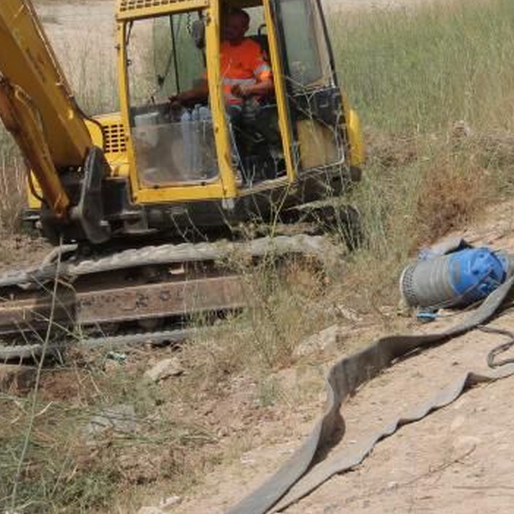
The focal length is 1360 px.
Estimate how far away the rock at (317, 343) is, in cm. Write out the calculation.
Opposite edges: (292, 355), (341, 330)
True size ≈ 32.3 cm
Size in pixels = √((341 − 292)² + (355 − 330)²) = 55 px
Depth = focal length × true size / size in pixels = 1360 × 32.3 / 55 = 798.7 cm
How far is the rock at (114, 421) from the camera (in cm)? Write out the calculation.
Opposite edges: (88, 423), (136, 416)
True size ≈ 22.8 cm
Size in pixels = √((136 − 88)² + (423 − 416)²) = 49 px
Depth = focal length × true size / size in pixels = 1360 × 22.8 / 49 = 632.8 cm
